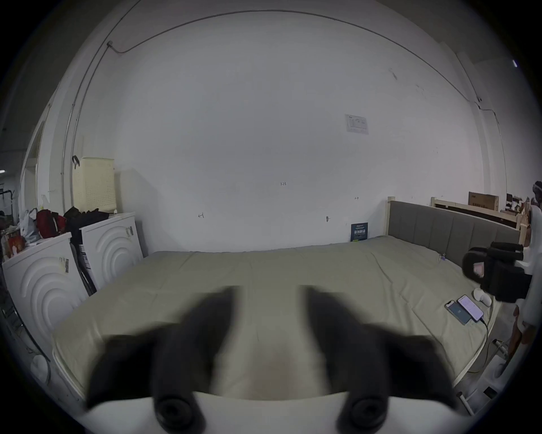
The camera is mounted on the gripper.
Checking: how far is pixel column 234, row 225 from my camera right now (mm)? Answer in JSON. -> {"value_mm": 1192}
What's the range from the camera to pixel column 388, row 219 (mm)? Answer in JSON. -> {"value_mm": 1165}
How far does pixel column 277, row 203 sit from pixel column 330, row 284 (mm)? Answer in JSON. -> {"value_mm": 702}
What's the distance from my viewpoint to pixel column 390, row 260 (mm)? Answer in JSON. -> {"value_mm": 759}
